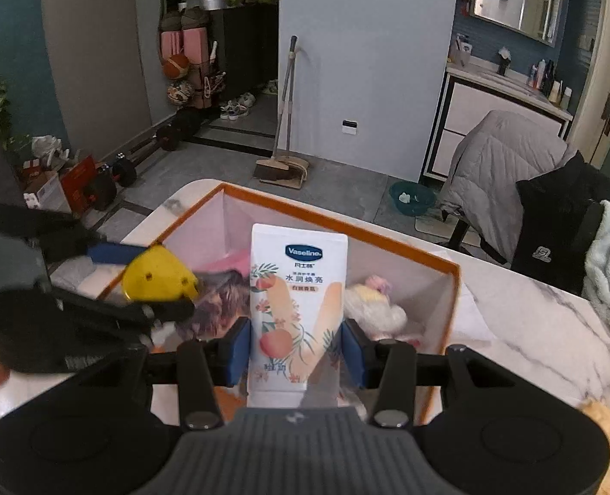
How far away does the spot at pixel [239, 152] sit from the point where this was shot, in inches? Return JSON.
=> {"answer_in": 85.7}
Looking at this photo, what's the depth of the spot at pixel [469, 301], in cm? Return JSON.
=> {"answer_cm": 41.3}
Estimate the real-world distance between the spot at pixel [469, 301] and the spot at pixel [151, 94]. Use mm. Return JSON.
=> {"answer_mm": 2648}
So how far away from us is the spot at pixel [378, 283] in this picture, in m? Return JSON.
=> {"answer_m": 0.342}
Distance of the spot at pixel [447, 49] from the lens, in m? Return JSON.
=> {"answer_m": 1.280}
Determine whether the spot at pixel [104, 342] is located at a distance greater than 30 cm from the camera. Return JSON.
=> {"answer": false}
